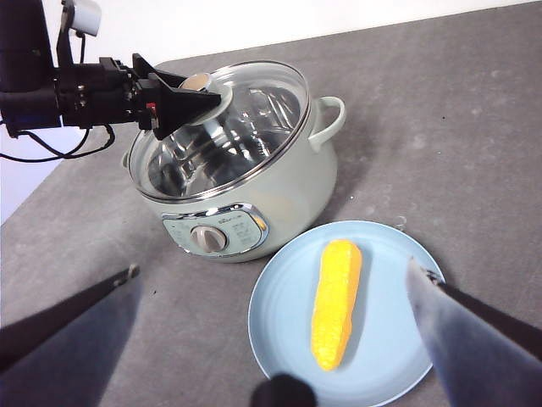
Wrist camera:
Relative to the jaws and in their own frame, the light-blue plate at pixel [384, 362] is 9.7 cm right, 18.7 cm down and 15.4 cm forward.
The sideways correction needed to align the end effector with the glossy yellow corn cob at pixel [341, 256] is 6.6 cm right.
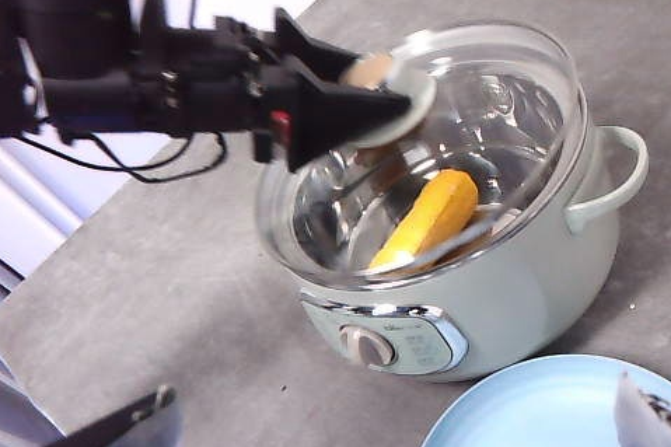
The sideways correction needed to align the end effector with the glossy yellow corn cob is 3.1 cm right.
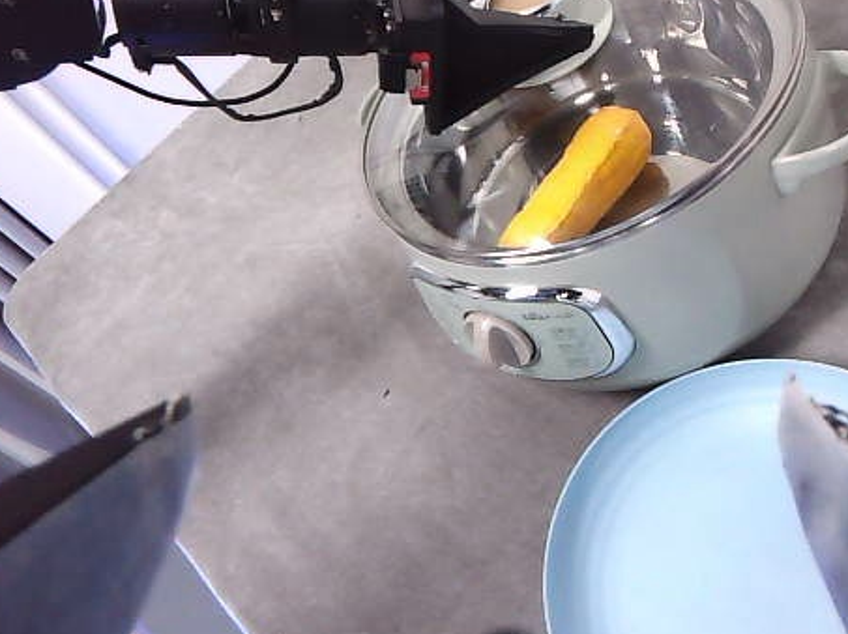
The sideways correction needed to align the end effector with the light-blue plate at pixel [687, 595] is 1.3 cm right.
